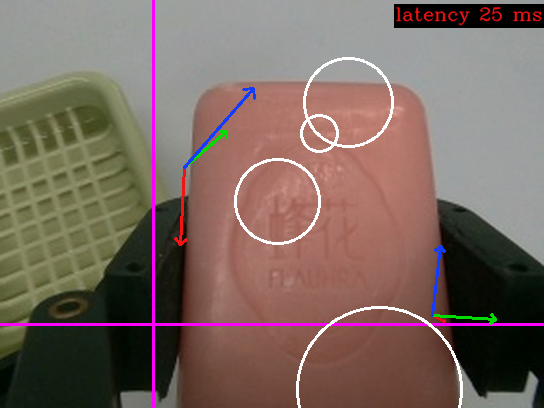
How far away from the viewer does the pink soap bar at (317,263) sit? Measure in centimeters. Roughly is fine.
7 cm or so.
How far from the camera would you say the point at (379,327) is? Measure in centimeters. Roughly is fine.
Estimated at 7 cm.
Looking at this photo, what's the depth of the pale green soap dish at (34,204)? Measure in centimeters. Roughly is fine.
Estimated at 17 cm.
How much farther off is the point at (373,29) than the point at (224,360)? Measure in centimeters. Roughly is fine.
by 18 cm
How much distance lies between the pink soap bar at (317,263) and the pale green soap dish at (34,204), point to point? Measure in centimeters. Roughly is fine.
Roughly 15 cm in a straight line.
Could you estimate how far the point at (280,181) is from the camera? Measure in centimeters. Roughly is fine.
7 cm from the camera.
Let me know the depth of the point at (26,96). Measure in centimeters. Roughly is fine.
The point at (26,96) sits about 18 cm away.
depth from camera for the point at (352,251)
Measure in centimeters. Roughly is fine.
The camera is 7 cm from the point at (352,251).
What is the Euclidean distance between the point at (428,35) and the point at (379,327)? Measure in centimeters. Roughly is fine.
It's about 23 cm.
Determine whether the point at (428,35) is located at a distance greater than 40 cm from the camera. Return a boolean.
False
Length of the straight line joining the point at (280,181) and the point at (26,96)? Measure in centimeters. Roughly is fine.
Straight line: 15 cm.
